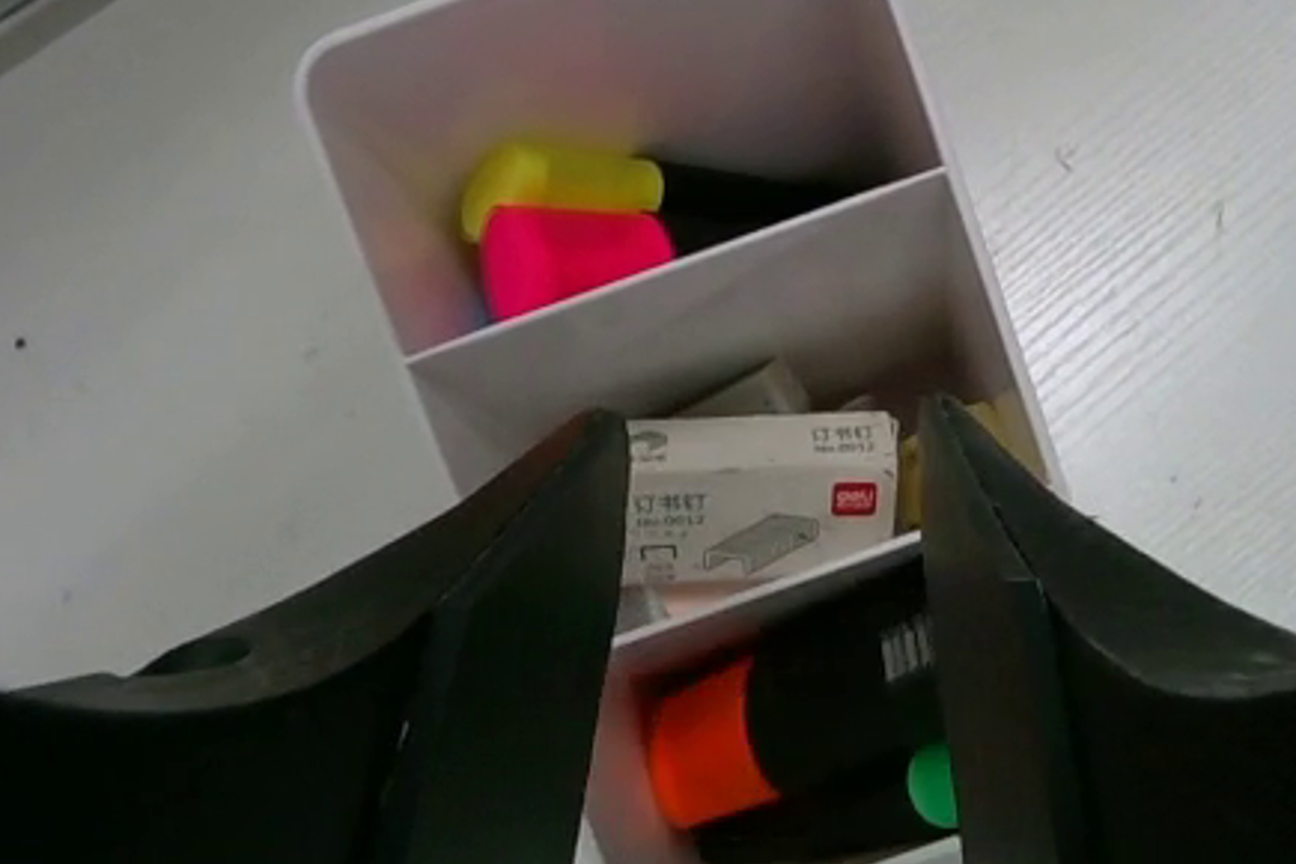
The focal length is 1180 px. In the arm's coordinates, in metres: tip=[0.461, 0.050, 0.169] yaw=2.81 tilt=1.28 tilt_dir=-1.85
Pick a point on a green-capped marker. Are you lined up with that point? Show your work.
Green-capped marker: pixel (928, 782)
Spot straight below the gripper: (852, 540)
Offset right in the image: about 0.012 m
Offset up in the image: about -0.042 m
Image right, in the arm's axes = (cos(yaw), sin(yaw)) = (cos(2.81), sin(2.81)) = (-0.946, 0.326)
Image up, in the arm's axes = (-sin(yaw), cos(yaw)) = (-0.326, -0.946)
Move = offset right * image right + offset up * image up = 0.012 * (-0.946, 0.326) + (-0.042) * (-0.326, -0.946) = (0.002, 0.044) m
New position = tip + move = (0.461, 0.050) + (0.002, 0.044) = (0.463, 0.094) m
Length of the move = sqrt(0.002^2 + 0.044^2) = 0.044 m
Lined up (within 0.02 m)? 0.044 >= 0.02, so no
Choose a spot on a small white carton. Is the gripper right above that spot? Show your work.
Small white carton: pixel (749, 502)
Spot straight below the gripper: (852, 540)
Offset right in the image: about -0.019 m
Offset up in the image: about 0.006 m
Image right, in the arm's axes = (cos(yaw), sin(yaw)) = (cos(2.81), sin(2.81)) = (-0.946, 0.326)
Image up, in the arm's axes = (-sin(yaw), cos(yaw)) = (-0.326, -0.946)
Move = offset right * image right + offset up * image up = -0.019 * (-0.946, 0.326) + 0.006 * (-0.326, -0.946) = (0.016, -0.012) m
New position = tip + move = (0.461, 0.050) + (0.016, -0.012) = (0.477, 0.038) m
Length of the move = sqrt(0.016^2 + (-0.012)^2) = 0.02000 m
Lined up (within 0.02 m)? 0.02000 >= 0.02, so no
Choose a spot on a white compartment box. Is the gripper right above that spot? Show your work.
White compartment box: pixel (838, 4)
Spot straight below the gripper: (852, 540)
Offset right in the image: about 0.005 m
Offset up in the image: about 0.087 m
Image right, in the arm's axes = (cos(yaw), sin(yaw)) = (cos(2.81), sin(2.81)) = (-0.946, 0.326)
Image up, in the arm's axes = (-sin(yaw), cos(yaw)) = (-0.326, -0.946)
Move = offset right * image right + offset up * image up = 0.005 * (-0.946, 0.326) + 0.087 * (-0.326, -0.946) = (-0.033, -0.081) m
New position = tip + move = (0.461, 0.050) + (-0.033, -0.081) = (0.428, -0.031) m
Length of the move = sqrt((-0.033)^2 + (-0.081)^2) = 0.087 m
Lined up (within 0.02 m)? 0.087 >= 0.02, so no
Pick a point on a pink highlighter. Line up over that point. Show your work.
Pink highlighter: pixel (570, 257)
Spot straight below the gripper: (852, 540)
Offset right in the image: about -0.045 m
Offset up in the image: about 0.046 m
Image right, in the arm's axes = (cos(yaw), sin(yaw)) = (cos(2.81), sin(2.81)) = (-0.946, 0.326)
Image up, in the arm's axes = (-sin(yaw), cos(yaw)) = (-0.326, -0.946)
Move = offset right * image right + offset up * image up = -0.045 * (-0.946, 0.326) + 0.046 * (-0.326, -0.946) = (0.028, -0.058) m
New position = tip + move = (0.461, 0.050) + (0.028, -0.058) = (0.489, -0.008) m
Length of the move = sqrt(0.028^2 + (-0.058)^2) = 0.064 m
Lined up already (within 0.02 m)? 0.064 >= 0.02, so no
